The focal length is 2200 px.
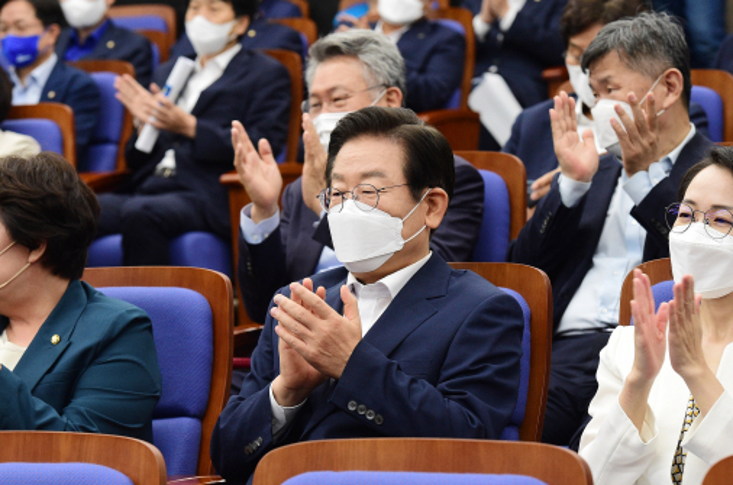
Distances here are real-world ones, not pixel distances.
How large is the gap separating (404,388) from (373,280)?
0.62 meters

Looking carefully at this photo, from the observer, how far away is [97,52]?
10969 mm

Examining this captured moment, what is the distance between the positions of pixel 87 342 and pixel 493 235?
1.81m

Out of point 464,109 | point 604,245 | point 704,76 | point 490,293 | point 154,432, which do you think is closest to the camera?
point 490,293

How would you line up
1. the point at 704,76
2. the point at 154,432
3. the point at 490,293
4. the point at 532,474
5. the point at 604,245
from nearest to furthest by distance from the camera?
the point at 532,474 → the point at 490,293 → the point at 154,432 → the point at 604,245 → the point at 704,76

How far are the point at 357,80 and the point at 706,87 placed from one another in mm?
1487

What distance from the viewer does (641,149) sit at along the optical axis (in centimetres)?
504

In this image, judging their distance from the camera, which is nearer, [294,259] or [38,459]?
[38,459]

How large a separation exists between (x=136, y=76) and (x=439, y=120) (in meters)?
2.89

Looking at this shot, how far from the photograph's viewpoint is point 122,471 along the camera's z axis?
3.16 meters

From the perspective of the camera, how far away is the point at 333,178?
13.6 feet

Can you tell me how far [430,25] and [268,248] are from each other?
4.32 meters

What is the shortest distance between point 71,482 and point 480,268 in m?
1.67

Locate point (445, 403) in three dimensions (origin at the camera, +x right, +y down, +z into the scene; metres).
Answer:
(0.13, 0.26, 3.58)

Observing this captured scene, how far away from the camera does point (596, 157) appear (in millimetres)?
5261

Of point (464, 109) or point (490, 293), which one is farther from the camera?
point (464, 109)

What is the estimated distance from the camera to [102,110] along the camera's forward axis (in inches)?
372

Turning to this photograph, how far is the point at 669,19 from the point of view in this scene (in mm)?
5717

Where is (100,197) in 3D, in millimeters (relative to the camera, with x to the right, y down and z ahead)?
(-990, -167, 8193)

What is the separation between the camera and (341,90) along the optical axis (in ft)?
19.8

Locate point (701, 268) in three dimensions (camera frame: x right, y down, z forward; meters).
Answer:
(0.57, 0.04, 3.72)

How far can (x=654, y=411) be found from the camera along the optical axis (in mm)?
3692

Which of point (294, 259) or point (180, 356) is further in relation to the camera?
point (294, 259)
